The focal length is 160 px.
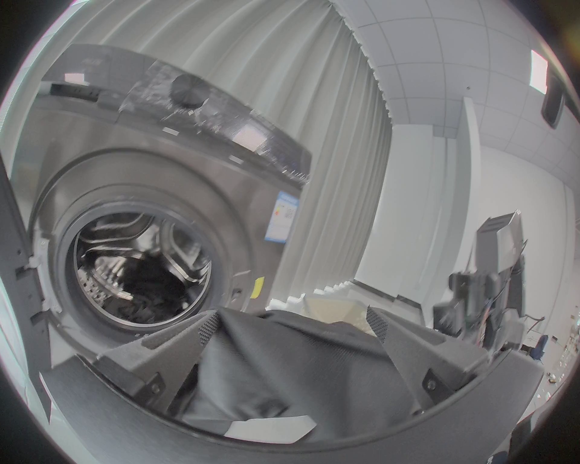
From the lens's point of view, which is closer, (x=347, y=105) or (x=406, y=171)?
(x=347, y=105)

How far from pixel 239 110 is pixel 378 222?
2497 millimetres

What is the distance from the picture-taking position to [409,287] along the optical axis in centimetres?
191.0

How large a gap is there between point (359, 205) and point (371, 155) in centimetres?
62.5

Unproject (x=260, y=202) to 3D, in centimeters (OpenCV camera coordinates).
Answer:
(-5.7, -5.7, 30.0)

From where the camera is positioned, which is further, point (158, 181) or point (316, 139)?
point (316, 139)

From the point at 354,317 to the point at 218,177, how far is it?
35.69 inches

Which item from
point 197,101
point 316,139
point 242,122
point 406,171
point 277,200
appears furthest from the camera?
point 406,171

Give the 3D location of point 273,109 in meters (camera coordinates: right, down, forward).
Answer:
(-0.081, -0.614, 0.661)

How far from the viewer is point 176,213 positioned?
20.9cm

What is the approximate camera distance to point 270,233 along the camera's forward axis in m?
0.337

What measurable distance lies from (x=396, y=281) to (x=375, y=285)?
328mm

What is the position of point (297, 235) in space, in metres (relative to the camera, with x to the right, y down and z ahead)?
(0.052, 0.028, 1.096)

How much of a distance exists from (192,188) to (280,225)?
196 mm

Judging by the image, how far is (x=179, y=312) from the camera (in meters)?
0.348

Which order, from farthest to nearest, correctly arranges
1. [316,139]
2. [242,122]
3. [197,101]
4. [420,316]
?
[420,316] → [316,139] → [242,122] → [197,101]

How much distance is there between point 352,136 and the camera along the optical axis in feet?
3.983

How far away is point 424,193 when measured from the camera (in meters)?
1.869

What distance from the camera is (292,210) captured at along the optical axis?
1.198 feet

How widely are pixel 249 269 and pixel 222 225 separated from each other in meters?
0.116

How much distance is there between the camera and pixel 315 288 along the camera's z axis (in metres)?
1.532

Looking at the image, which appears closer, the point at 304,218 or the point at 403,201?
the point at 304,218

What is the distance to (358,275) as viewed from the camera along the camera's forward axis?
232.2cm
